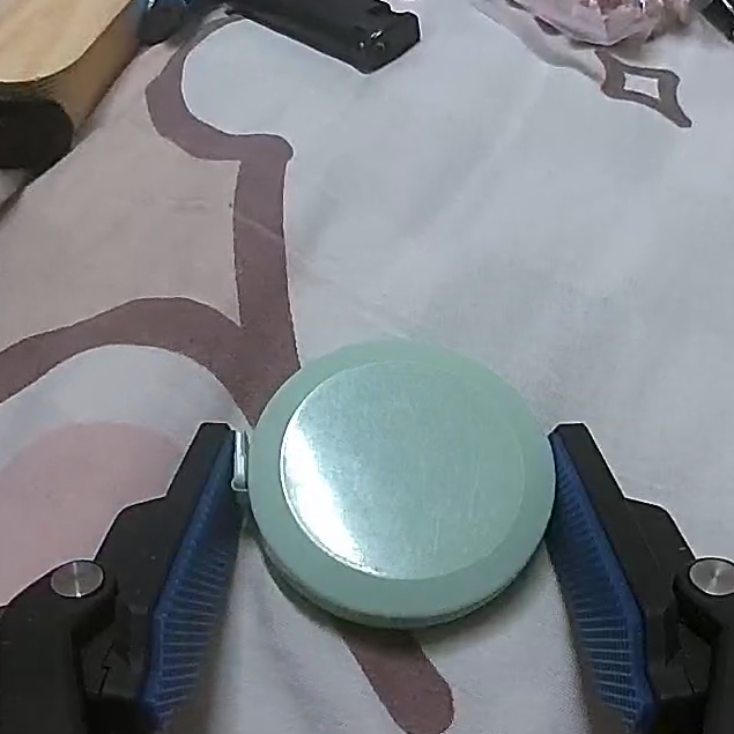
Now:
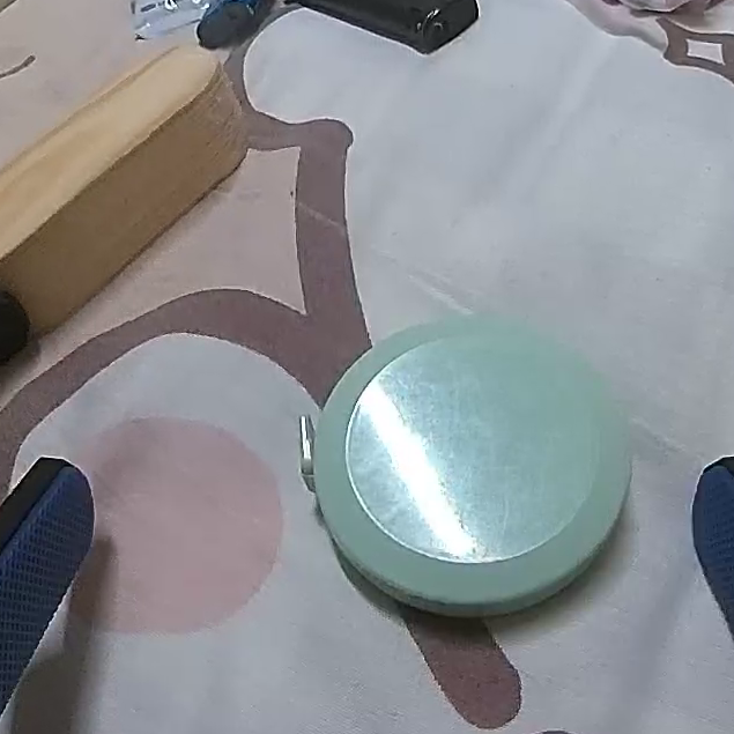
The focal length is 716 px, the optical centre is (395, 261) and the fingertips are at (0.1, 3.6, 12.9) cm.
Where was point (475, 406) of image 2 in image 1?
[406, 427]
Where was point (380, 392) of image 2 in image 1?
[314, 410]
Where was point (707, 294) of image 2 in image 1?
[633, 324]
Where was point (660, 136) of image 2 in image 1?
[594, 167]
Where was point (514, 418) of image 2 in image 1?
[444, 440]
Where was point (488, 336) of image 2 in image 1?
[420, 359]
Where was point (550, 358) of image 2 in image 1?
[480, 383]
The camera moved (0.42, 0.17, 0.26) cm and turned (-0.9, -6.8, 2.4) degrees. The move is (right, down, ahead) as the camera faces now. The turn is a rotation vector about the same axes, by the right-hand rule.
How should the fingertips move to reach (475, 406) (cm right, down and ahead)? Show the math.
Same point in image 1: (406, 427)
Lens distortion: small
Without the rotation = (406, 427) rotated by (0.9, 6.8, -2.4) degrees = (498, 414)
Parallax in x = 498 - 475 = 23 px
Pixels from centre = 498 - 395 = 103 px
Depth = (focal length * move right - pixels from centre * move ahead) / parallax = (716 * 0.42 - 103 * 0.26) / 23 = (300.72 - 26.78) / 23 = 273.94 / 23 = 11.9 cm
Right of the camera = (x - centre x) * depth / focal length = (475 - 395) * 11.9 / 716 = 1.3 cm
Down from the camera = (y - centre y) * depth / focal length = (406 - 261) * 11.9 / 716 = 2.4 cm
Offset = (right, down, depth) - fingertips = (1.3, 2.4, 11.9) - (0.1, 3.6, 12.9) = (1.2, -1.2, -1.0) cm
Would closing now pinch that exact spot? maybe
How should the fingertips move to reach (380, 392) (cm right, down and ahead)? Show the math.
Same point in image 1: (314, 410)
Lens distortion: small
Without the rotation = (314, 410) rotated by (0.9, 6.8, -2.4) degrees = (405, 399)
Parallax in x = 405 - 380 = 25 px
Pixels from centre = 405 - 395 = 10 px
Depth = (focal length * move right - pixels from centre * move ahead) / parallax = (716 * 0.42 - 10 * 0.26) / 25 = (300.72 - 2.6) / 25 = 298.12 / 25 = 11.9 cm
Right of the camera = (x - centre x) * depth / focal length = (380 - 395) * 11.9 / 716 = -0.2 cm
Down from the camera = (y - centre y) * depth / focal length = (392 - 261) * 11.9 / 716 = 2.2 cm
Offset = (right, down, depth) - fingertips = (-0.2, 2.2, 11.9) - (0.1, 3.6, 12.9) = (-0.3, -1.4, -1.0) cm
Would closing now pinch that exact spot? maybe
